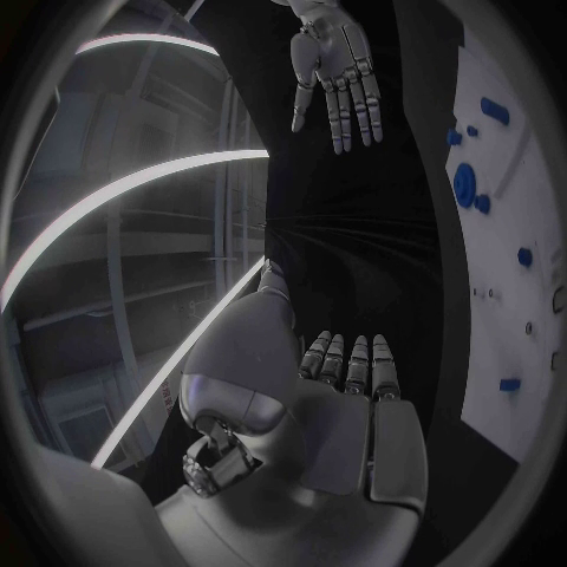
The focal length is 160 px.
distance from camera to the spot at pixel (x=167, y=236)? [m] 1.78 meters from the camera.
Check whether the distance from the camera to the spot at pixel (x=151, y=264) is below 4 meters. Return a boolean. True
Tell me how far it is between the spot at pixel (x=167, y=236) and the spot at pixel (x=151, y=264). [m] Somewhere around 0.36 meters.
